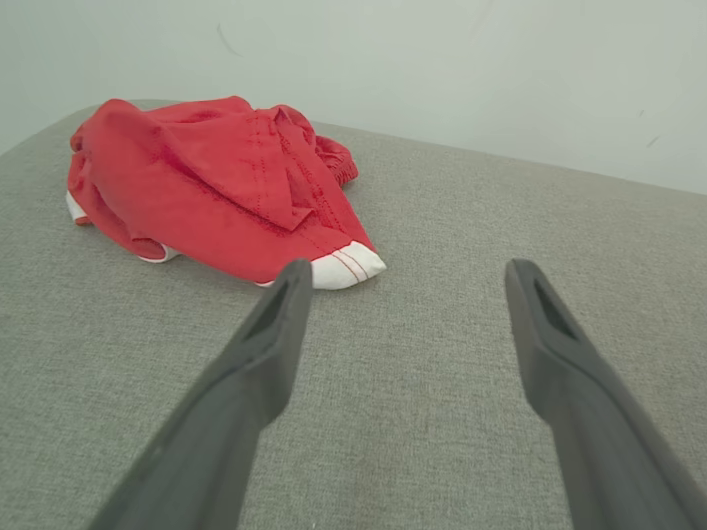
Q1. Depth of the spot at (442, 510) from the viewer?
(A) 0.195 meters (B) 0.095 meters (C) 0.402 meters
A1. (A)

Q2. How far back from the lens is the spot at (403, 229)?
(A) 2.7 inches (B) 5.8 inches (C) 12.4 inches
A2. (C)

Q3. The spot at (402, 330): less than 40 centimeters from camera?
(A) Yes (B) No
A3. (A)

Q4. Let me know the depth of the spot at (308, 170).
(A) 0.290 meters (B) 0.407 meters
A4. (A)

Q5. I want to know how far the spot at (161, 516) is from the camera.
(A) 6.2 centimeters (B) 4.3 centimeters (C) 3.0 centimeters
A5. (A)

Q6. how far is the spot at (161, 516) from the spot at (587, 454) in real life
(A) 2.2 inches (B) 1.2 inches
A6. (A)

